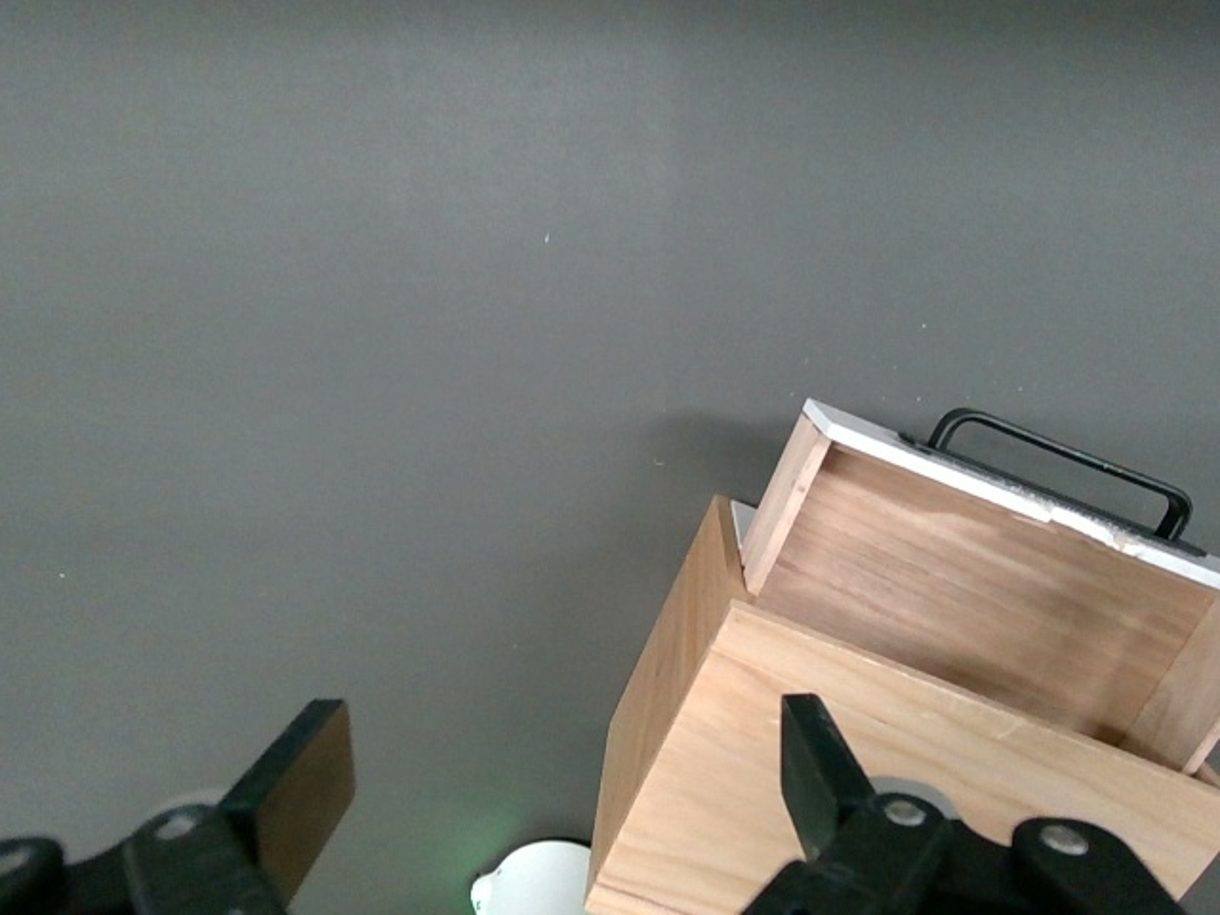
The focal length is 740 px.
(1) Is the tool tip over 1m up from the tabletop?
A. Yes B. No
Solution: B
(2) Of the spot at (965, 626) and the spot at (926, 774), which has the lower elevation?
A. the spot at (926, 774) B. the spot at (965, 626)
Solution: B
